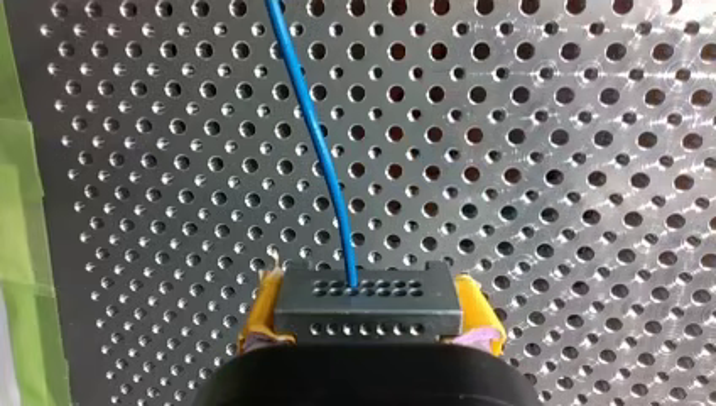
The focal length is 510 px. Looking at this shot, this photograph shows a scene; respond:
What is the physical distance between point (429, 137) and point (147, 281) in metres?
0.195

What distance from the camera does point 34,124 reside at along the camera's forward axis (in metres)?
0.296

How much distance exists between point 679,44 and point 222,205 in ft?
0.797

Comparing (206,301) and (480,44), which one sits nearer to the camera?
(480,44)

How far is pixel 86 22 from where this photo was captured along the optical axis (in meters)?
0.271

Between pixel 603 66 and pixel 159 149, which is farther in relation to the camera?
pixel 159 149

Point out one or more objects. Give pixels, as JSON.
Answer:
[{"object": "dark grey connector", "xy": [367, 296]}, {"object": "blue cable", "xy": [326, 159]}]

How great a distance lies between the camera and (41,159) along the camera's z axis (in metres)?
0.303

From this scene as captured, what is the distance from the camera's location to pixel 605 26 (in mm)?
232

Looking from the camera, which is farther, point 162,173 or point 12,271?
point 12,271

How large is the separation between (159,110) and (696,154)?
0.276 metres

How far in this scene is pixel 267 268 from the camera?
11.87 inches

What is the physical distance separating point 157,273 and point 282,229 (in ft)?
0.290

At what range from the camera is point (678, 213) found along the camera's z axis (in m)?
0.254

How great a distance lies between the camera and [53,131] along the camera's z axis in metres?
0.296

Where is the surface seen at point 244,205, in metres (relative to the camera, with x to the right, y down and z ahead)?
(-0.066, -0.007, 0.291)

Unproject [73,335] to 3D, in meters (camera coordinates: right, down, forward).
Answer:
(-0.193, 0.080, 0.343)

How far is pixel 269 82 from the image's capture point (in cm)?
26.5
